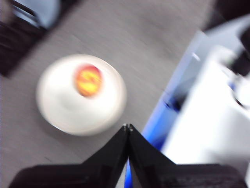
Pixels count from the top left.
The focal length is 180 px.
Give me the width of the white plate near (81, 95), please.
a. 15 inches b. 5 inches c. 9 inches d. 3 inches
c
From where this photo was taken, how far away is the white plate near (81, 95)?
a. 10 inches b. 5 inches c. 33 inches d. 18 inches
d
